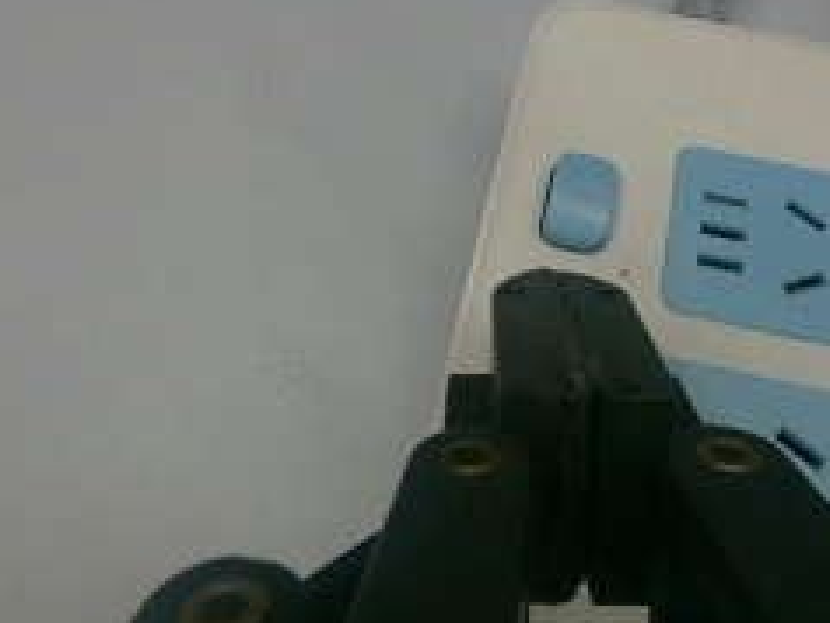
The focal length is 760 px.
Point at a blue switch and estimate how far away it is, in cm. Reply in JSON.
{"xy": [579, 201], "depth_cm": 12.9}
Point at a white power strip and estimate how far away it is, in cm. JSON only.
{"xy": [698, 99], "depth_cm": 14.2}
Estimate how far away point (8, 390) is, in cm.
14.2
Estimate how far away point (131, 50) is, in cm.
18.0
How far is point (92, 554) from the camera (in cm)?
12.9
